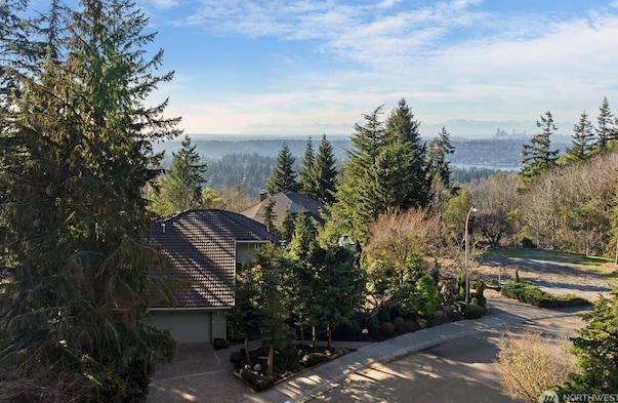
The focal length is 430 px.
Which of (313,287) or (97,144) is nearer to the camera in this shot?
(97,144)

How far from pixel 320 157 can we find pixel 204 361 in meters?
39.5

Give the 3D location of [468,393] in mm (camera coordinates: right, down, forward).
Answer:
(5658, 6786, 15443)

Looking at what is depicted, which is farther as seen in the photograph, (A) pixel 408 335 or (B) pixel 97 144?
(A) pixel 408 335

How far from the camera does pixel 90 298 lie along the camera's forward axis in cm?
1220

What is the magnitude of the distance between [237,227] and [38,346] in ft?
41.1

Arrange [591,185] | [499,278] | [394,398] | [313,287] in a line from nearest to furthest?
[394,398], [313,287], [499,278], [591,185]

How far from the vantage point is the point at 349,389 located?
15.7 metres

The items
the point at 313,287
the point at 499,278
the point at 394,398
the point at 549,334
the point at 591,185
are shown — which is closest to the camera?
the point at 394,398

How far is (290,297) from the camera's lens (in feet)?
58.4

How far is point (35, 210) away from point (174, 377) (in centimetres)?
826

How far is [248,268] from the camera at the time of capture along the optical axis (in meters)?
17.0

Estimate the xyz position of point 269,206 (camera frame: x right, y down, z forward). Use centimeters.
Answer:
(-366, 47, 3961)

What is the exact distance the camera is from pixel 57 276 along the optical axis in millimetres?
11341

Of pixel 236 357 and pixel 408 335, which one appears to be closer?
pixel 236 357

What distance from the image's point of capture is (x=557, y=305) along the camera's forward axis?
2609 centimetres

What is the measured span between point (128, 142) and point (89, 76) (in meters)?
2.09

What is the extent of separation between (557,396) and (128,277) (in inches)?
460

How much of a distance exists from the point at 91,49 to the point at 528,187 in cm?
5007

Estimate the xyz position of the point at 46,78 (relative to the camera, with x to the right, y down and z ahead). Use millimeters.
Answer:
(-7130, -3342, 11681)

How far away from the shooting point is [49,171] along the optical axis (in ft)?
38.0

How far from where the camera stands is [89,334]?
451 inches

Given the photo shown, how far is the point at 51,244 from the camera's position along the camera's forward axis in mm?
11871
